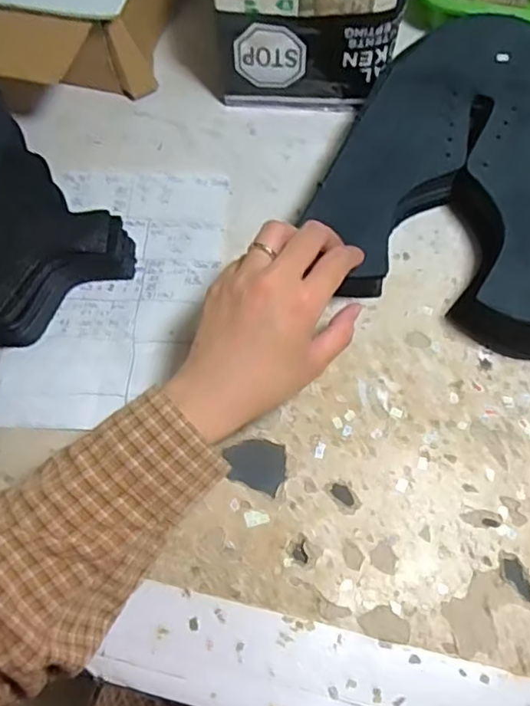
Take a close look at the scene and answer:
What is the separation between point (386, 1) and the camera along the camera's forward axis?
1.394 ft

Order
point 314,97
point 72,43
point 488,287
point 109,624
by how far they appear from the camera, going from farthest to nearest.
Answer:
1. point 314,97
2. point 72,43
3. point 488,287
4. point 109,624

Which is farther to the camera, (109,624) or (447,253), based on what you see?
(447,253)

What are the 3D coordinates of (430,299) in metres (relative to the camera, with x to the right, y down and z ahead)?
(0.118, -0.037, 0.432)

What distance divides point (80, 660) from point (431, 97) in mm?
429

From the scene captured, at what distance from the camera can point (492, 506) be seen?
368 millimetres

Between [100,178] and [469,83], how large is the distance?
0.284m

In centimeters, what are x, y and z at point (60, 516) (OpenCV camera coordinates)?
(-10.8, 8.7, 31.0)

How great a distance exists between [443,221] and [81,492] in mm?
323

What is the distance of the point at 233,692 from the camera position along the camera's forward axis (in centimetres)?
32.3

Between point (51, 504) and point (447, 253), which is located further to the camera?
point (447, 253)

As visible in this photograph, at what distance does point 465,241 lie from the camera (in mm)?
449

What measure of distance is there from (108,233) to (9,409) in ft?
0.447

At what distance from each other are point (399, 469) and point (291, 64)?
1.011 ft

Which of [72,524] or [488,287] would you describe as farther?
[488,287]

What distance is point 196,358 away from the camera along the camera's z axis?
0.336 m

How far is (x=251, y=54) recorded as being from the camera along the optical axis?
18.10 inches

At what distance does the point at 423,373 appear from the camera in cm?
40.7

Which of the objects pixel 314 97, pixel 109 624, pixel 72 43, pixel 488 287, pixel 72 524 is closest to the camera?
pixel 72 524

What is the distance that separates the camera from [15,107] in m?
0.491

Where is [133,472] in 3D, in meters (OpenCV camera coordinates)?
(-0.070, 0.064, 0.314)

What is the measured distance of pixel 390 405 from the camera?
0.397 metres

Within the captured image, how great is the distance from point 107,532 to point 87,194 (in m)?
0.277
